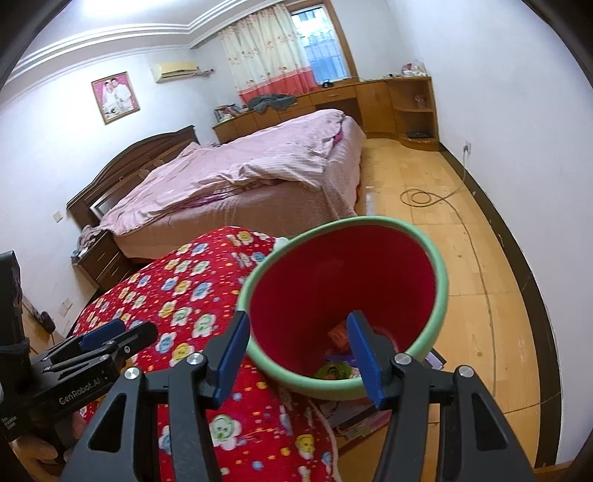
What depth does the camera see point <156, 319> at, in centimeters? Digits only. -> 32.0
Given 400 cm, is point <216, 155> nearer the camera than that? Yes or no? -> yes
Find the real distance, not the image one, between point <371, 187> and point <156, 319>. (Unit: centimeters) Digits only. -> 166.0
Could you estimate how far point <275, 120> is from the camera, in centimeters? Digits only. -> 283.8
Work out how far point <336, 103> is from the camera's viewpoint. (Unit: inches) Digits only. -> 98.7
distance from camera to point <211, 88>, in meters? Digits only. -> 2.944
